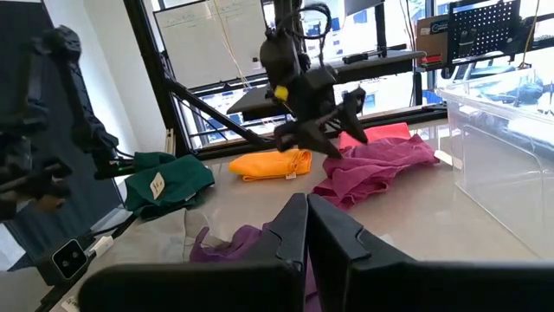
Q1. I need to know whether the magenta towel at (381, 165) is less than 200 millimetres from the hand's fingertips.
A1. no

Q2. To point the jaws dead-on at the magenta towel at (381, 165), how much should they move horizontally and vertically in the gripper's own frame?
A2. right 145 millimetres and down 113 millimetres

